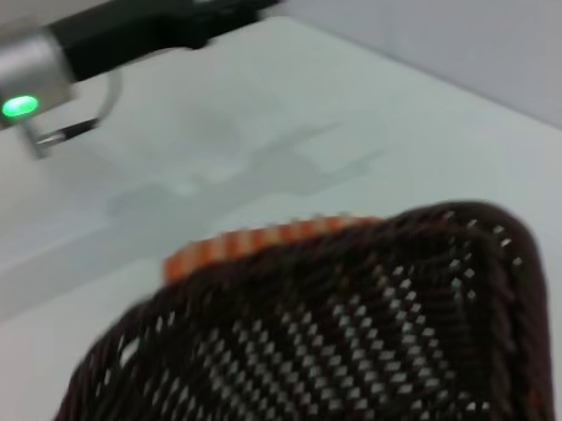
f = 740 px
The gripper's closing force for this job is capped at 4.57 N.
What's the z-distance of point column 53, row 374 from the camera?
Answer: About 466 mm.
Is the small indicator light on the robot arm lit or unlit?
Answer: Lit
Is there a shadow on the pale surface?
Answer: Yes, there is
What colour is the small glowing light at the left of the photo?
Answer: Green
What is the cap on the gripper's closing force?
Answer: The gripper's closing force is capped at 4.57 N.
